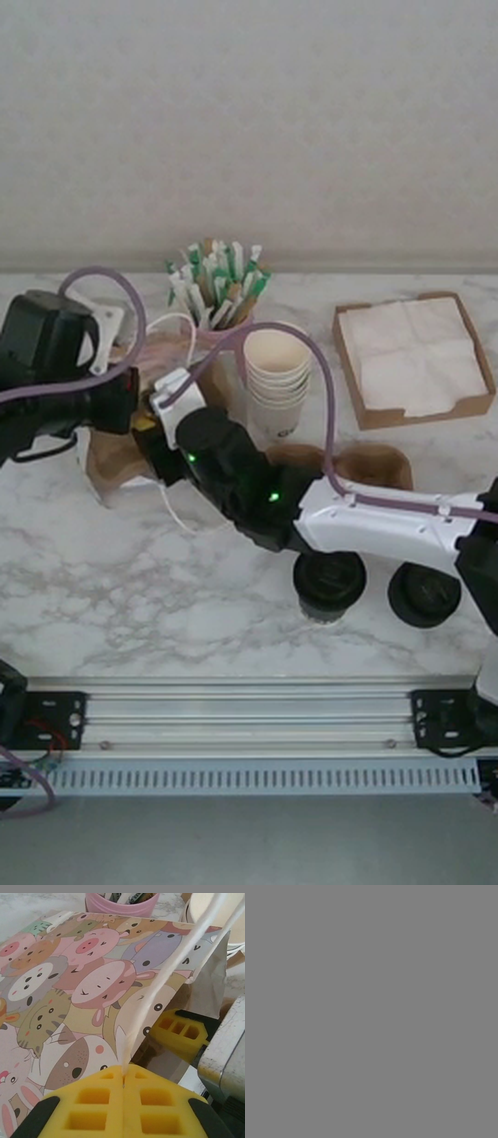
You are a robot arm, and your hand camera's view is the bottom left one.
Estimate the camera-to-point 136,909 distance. 25.8 cm
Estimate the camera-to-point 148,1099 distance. 7.2 cm
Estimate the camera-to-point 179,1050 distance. 15.2 cm
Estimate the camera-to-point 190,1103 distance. 6.1 cm
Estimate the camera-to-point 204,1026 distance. 14.5 cm
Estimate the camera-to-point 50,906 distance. 41.3 cm
